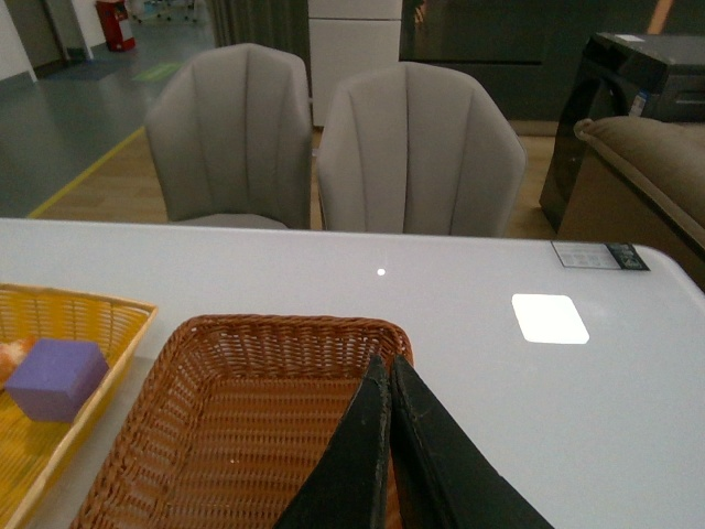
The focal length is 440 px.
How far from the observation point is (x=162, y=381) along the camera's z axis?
41.4 cm

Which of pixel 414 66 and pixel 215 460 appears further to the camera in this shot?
pixel 414 66

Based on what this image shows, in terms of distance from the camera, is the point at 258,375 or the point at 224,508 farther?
the point at 258,375

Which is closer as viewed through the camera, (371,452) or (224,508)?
(371,452)

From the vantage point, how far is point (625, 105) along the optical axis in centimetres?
159.5

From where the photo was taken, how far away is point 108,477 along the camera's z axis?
0.334 metres

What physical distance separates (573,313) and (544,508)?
30.6 centimetres

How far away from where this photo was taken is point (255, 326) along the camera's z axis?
47.3 centimetres

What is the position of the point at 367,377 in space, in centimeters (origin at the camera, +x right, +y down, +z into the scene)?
(0.3, 2.2, 9.0)

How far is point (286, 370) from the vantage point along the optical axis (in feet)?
1.578

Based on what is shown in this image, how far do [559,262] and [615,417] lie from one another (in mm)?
302

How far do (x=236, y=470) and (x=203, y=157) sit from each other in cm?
97.2

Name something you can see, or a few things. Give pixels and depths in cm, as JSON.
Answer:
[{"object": "basket", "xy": [219, 419], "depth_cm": 43.5}]

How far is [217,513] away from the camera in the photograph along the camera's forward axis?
0.363 meters

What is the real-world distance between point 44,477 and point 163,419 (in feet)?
0.310

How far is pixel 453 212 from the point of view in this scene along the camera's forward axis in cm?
103.2

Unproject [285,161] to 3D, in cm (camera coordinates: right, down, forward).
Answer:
(-17.1, -27.6, 111.9)

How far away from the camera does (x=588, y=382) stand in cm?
51.3
